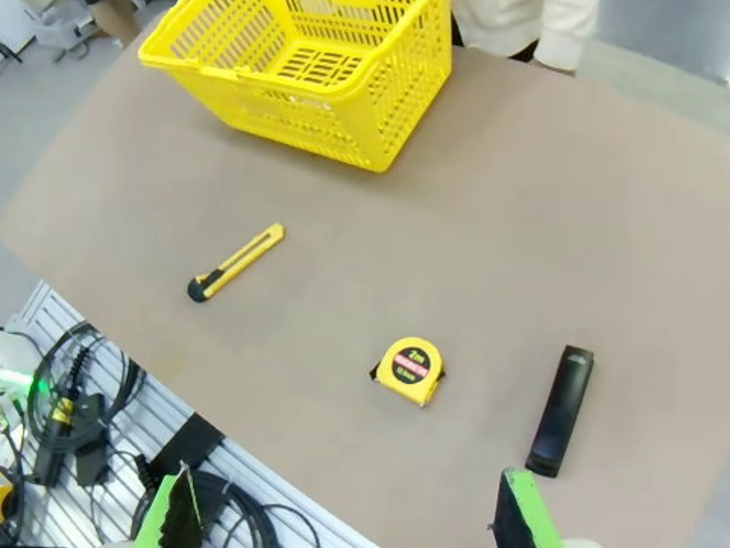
Input: Guess how far the tape measure located at x=410, y=369 is from the lens. Answer in a sentence.
Output: Along the camera's viewing axis, the tape measure located at x=410, y=369 is 0.531 m out.
Input: how far away is point x=428, y=363 from the camera in this shot
Answer in a sentence.
Output: The camera's distance to point x=428, y=363 comes out to 0.530 m.
Input: What's nearer the camera in this picture, point x=615, y=460 or point x=553, y=270? Answer in a sentence.
Output: Between point x=615, y=460 and point x=553, y=270, the one closer to the camera is point x=615, y=460.
